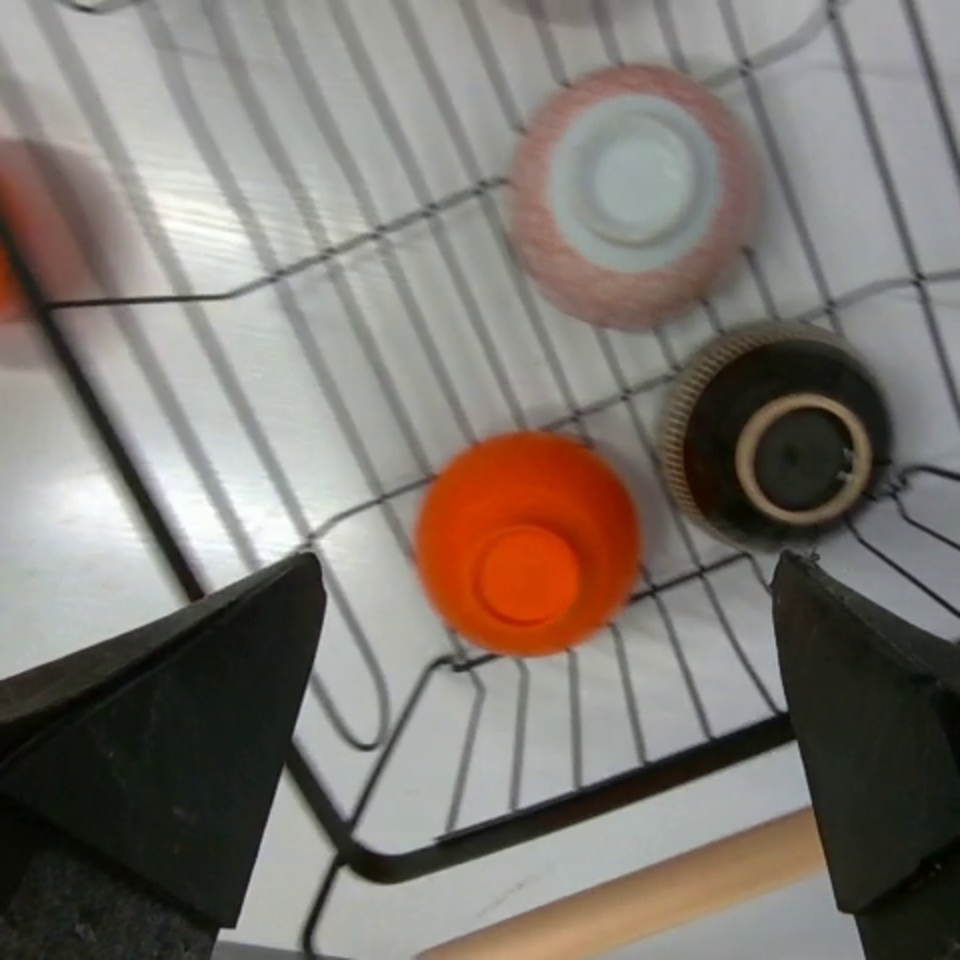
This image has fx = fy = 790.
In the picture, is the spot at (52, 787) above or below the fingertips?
Below
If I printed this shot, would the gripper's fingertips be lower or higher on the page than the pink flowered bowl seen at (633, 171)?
Lower
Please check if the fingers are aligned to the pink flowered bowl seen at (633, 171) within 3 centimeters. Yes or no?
No
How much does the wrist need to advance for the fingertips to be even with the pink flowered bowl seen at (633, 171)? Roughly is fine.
About 21 centimeters
